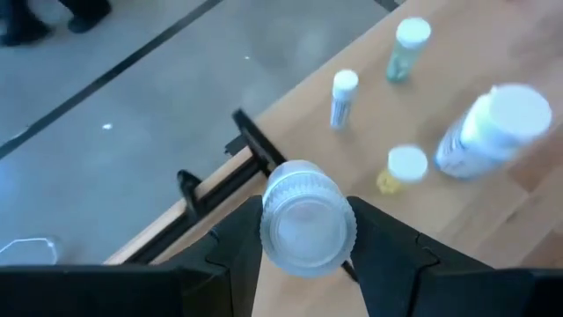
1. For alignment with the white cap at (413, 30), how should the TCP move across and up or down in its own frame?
100mm to the right and 77mm up
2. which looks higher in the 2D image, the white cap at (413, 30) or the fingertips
the white cap at (413, 30)
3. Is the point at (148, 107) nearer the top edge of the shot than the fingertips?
yes
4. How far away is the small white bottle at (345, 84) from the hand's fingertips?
135mm
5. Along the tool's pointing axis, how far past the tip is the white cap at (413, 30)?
166mm
